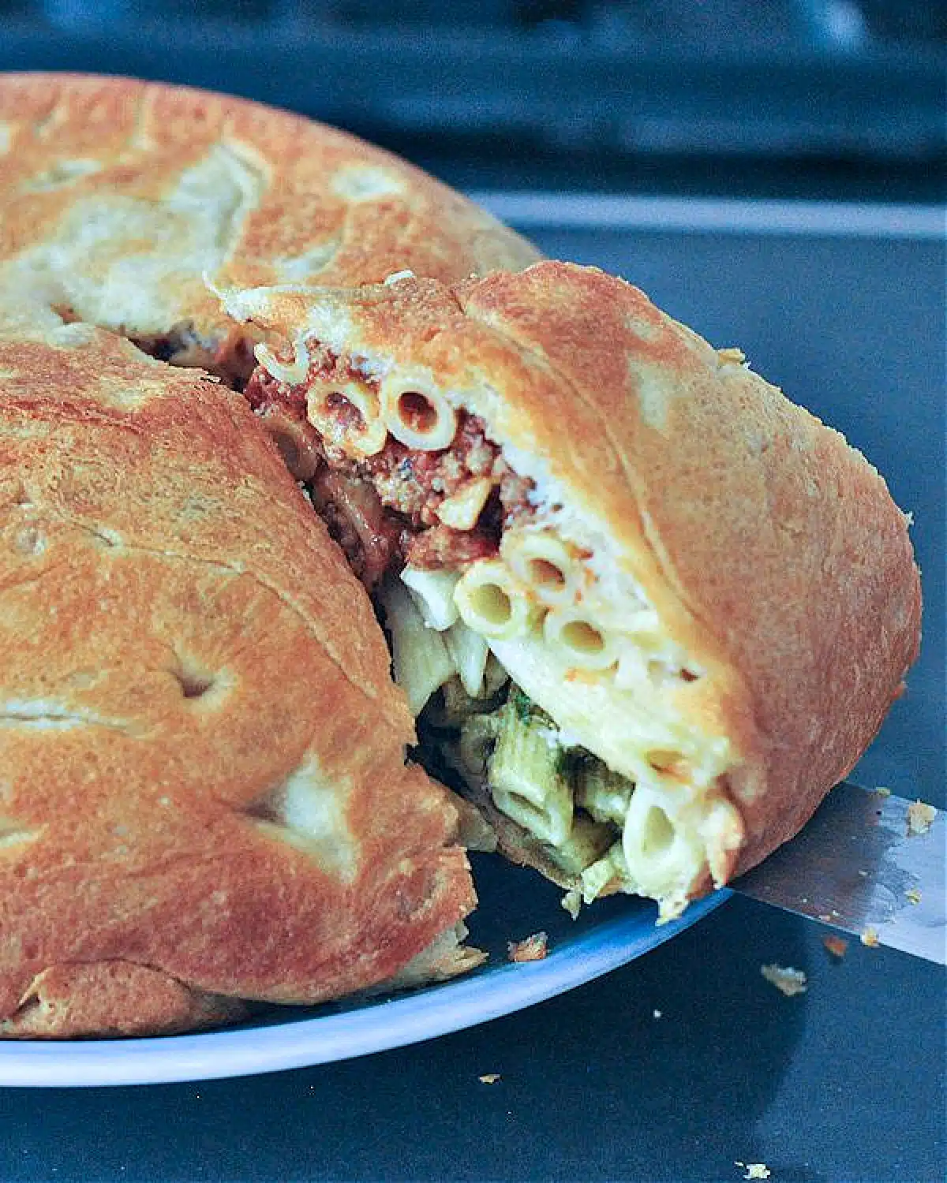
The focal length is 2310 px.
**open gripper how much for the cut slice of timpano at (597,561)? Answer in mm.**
82 mm.

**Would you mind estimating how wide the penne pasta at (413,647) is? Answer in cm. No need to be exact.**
1 cm.

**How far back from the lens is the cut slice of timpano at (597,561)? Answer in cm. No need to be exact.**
37 cm.

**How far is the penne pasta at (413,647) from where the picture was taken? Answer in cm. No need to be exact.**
40 cm.

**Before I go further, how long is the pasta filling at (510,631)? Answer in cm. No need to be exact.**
11 cm.

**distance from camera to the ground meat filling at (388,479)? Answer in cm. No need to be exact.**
40 cm.

